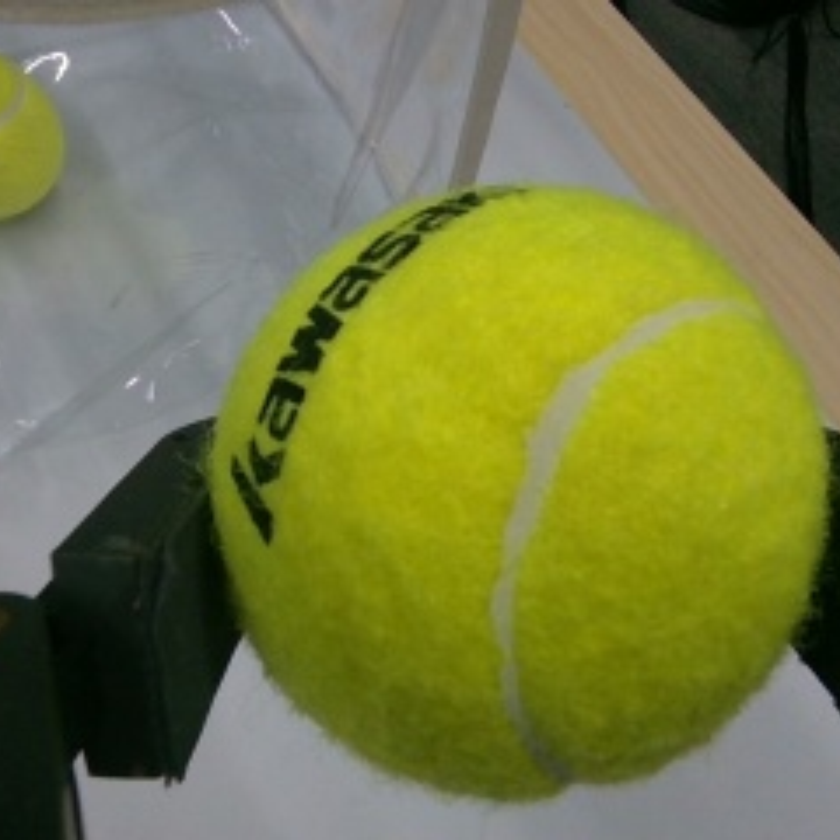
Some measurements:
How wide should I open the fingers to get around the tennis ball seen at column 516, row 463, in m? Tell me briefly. To grasp the tennis ball seen at column 516, row 463, the gripper must open about 0.059m.
